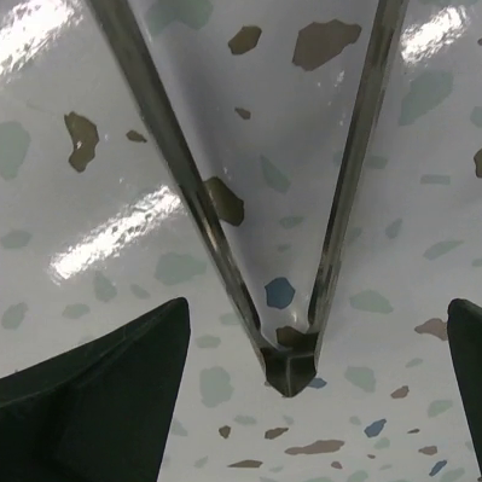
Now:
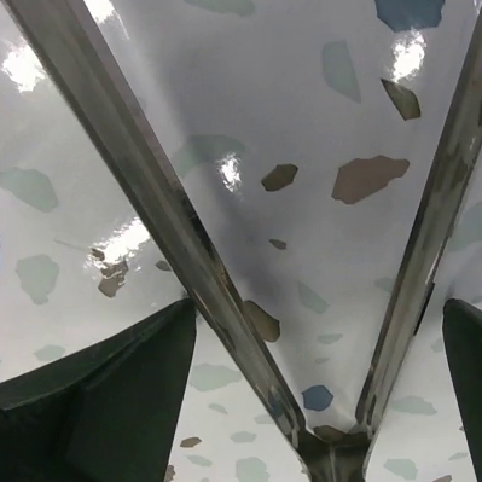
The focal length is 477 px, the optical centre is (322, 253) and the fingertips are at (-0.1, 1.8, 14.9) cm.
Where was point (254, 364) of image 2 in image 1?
[220, 253]
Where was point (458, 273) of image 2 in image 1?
[408, 149]
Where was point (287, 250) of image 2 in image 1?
[251, 120]
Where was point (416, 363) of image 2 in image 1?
[371, 251]
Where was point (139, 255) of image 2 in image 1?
[110, 122]
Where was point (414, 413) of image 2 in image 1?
[372, 312]
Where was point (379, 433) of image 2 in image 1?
[339, 334]
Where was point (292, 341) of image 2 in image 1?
[256, 225]
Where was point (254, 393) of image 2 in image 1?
[220, 287]
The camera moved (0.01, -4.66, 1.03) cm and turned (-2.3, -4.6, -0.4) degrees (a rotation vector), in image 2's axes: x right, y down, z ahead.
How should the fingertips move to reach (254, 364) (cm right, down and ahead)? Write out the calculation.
Same point in image 1: (220, 253)
Lens distortion: small
Corrected for the turn = (220, 253) rotated by (2.3, 4.6, 0.4) degrees = (259, 233)
Disparity in y = 233 - 364 = -131 px
Pixels from centre = 233 - 253 = -20 px
Depth = (focal length · move down - pixels from centre · move ahead) / disparity = (477 · (-4.66) - (-20) · 1.03) / (-131) = (-2222.82 - (-20.6)) / (-131) = -2202.22 / (-131) = 16.8 cm
Right of the camera = (x - centre x) · depth / focal length = (254 - 322) · 16.8 / 477 = -2.4 cm
Down from the camera = (y - centre y) · depth / focal length = (364 - 253) · 16.8 / 477 = 3.9 cm
From the fingertips = (right, down, depth) - fingertips = (-2.4, 3.9, 16.8) - (-0.1, 1.8, 14.9) = (-2.3, 2.1, 1.9) cm
Between the fingers? no
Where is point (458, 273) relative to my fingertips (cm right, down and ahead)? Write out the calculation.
Same point in image 1: (408, 149)
Lens distortion: small
Corrected for the turn = (408, 149) rotated by (2.3, 4.6, 0.4) degrees = (450, 127)
Disparity in y = 127 - 273 = -146 px
Pixels from centre = 127 - 253 = -126 px
Depth = (focal length · move down - pixels from centre · move ahead) / disparity = (477 · (-4.66) - (-126) · 1.03) / (-146) = (-2222.82 - (-129.78)) / (-146) = -2093.04 / (-146) = 14.3 cm
Right of the camera = (x - centre x) · depth / focal length = (458 - 322) · 14.3 / 477 = 4.1 cm
Down from the camera = (y - centre y) · depth / focal length = (273 - 253) · 14.3 / 477 = 0.6 cm
From the fingertips = (right, down, depth) - fingertips = (4.1, 0.6, 14.3) - (-0.1, 1.8, 14.9) = (4.2, -1.2, -0.6) cm
Between the fingers? maybe
